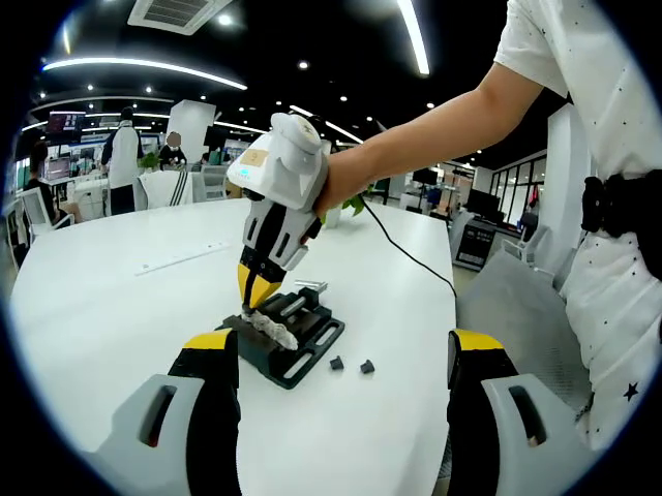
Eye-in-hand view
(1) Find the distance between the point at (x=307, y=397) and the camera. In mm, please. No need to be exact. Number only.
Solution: 195
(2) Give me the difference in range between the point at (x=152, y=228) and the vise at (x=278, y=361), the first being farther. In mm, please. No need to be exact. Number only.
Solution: 329
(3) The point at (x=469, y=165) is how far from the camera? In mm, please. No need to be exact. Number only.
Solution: 5918
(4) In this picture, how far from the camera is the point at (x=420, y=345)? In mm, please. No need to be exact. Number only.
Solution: 303
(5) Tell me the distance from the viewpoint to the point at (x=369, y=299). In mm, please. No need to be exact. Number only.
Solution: 425
